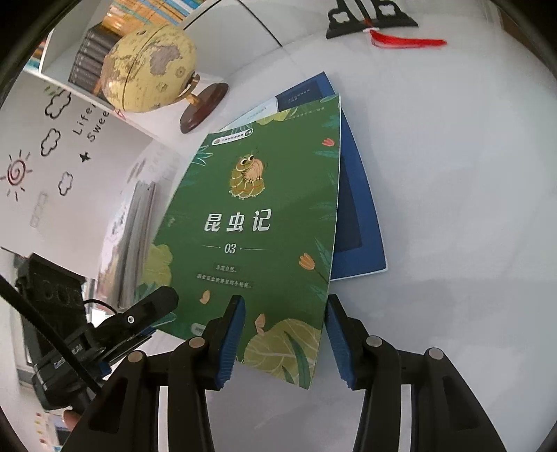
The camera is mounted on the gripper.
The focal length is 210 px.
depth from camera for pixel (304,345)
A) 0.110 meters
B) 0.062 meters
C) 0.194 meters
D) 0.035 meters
A) 0.110 meters
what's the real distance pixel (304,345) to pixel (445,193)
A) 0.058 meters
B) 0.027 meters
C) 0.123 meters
C) 0.123 meters
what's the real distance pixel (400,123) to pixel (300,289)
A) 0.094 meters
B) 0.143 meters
B) 0.143 meters
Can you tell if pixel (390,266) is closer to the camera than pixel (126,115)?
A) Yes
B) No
A) Yes
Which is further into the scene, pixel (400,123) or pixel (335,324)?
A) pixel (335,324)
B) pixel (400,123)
B) pixel (400,123)
